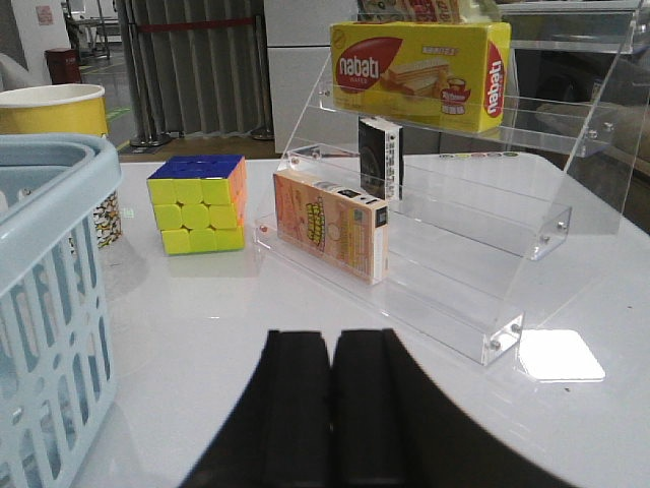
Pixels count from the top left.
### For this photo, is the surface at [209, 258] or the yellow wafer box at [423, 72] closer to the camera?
yellow wafer box at [423, 72]

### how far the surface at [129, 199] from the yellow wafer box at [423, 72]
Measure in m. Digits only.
0.473

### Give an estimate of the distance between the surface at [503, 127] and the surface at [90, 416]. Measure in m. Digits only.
0.409

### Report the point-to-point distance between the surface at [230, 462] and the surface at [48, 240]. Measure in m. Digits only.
0.176

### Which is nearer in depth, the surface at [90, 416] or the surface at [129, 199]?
surface at [90, 416]

